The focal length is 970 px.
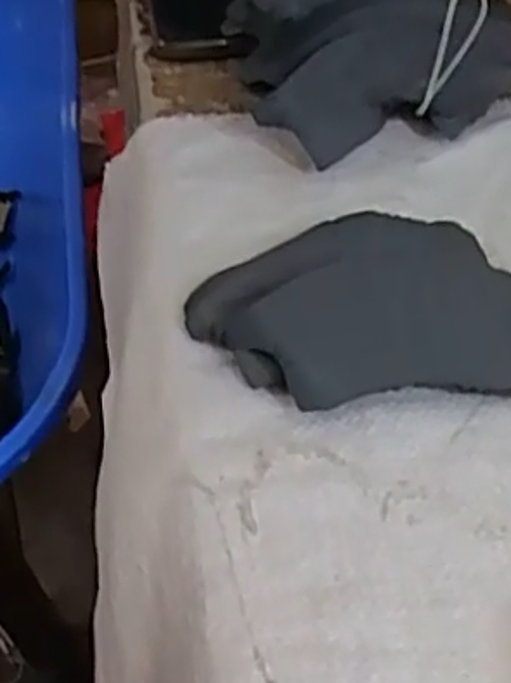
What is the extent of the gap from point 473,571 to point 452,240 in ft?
0.471

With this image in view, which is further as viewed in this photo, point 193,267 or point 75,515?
point 75,515

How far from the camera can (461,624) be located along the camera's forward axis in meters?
0.328

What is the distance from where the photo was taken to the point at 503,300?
38.8 centimetres

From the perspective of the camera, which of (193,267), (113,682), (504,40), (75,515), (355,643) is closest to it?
(355,643)

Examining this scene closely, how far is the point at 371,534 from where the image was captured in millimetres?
343

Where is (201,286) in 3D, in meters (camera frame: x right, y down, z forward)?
(-0.022, -0.023, 0.398)

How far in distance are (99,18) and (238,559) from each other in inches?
36.57

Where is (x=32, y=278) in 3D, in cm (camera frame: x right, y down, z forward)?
(-16.8, -4.8, 71.5)

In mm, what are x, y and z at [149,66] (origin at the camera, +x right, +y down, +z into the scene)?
(-56, -145, 504)

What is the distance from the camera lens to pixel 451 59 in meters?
0.459

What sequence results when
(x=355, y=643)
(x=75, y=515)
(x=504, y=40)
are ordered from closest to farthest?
(x=355, y=643) → (x=504, y=40) → (x=75, y=515)

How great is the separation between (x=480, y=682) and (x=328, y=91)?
25.5cm

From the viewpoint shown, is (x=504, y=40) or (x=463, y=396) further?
(x=504, y=40)

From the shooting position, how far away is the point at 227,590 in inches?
13.01

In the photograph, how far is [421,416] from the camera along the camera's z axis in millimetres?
374

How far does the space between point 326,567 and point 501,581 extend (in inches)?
2.36

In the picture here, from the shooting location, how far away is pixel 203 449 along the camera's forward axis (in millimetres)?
362

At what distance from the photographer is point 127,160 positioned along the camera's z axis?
477 millimetres

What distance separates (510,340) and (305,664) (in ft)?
0.492

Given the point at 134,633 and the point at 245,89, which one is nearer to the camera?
the point at 134,633

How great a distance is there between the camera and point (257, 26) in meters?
0.492
